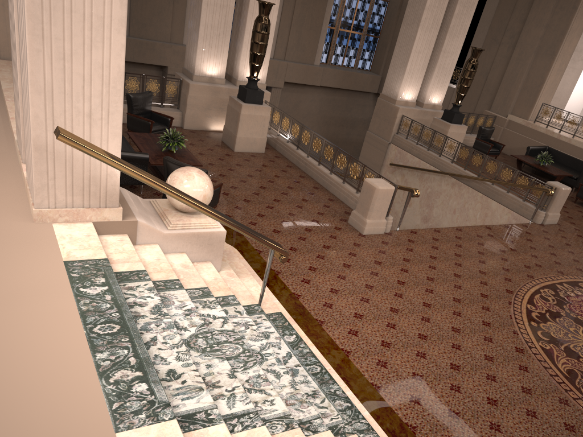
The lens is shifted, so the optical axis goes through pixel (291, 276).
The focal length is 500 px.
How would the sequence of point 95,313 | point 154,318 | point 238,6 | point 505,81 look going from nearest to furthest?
point 95,313
point 154,318
point 238,6
point 505,81

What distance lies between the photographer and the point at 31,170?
13.9ft

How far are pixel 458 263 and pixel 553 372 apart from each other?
2.50 meters

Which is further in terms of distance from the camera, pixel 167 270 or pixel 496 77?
pixel 496 77

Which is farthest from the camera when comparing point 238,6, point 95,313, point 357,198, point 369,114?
point 369,114

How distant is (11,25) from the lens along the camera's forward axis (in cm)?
471

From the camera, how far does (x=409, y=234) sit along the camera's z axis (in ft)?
27.9

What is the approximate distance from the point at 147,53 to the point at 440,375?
1478cm

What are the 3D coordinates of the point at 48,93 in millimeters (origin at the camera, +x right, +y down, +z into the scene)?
(-1878, -1409, 3871)

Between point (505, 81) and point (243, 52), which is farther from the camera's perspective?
point (505, 81)

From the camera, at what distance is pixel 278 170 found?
988 cm

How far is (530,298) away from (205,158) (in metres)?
6.19

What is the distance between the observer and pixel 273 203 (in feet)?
27.5

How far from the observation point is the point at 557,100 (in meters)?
20.4

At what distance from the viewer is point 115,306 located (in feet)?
11.7

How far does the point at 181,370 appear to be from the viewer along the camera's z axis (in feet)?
11.0

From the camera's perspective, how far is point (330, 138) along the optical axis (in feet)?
72.0

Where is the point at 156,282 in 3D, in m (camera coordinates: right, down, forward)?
(-1.19, 0.06, 4.42)

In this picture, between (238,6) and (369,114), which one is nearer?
(238,6)

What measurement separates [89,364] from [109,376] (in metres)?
0.16

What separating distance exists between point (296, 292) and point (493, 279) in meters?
3.39

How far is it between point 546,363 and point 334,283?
2704mm

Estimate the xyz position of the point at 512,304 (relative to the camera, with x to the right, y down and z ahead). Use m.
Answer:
(3.13, 0.40, 7.11)
